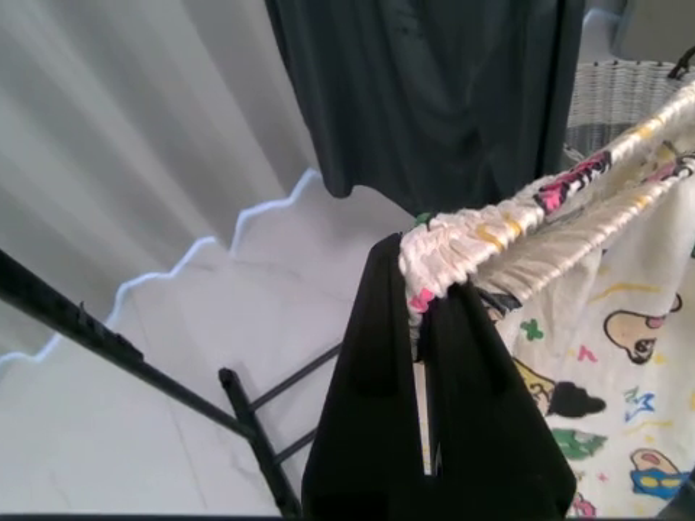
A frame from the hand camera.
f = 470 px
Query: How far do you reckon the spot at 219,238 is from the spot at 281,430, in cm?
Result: 60
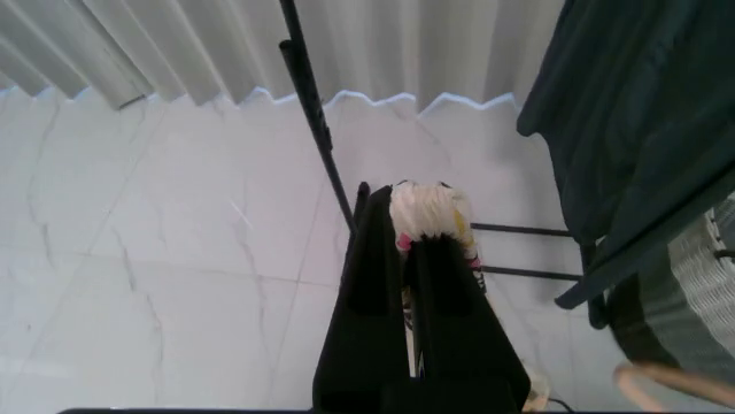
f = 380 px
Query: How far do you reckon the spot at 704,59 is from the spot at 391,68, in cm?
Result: 105
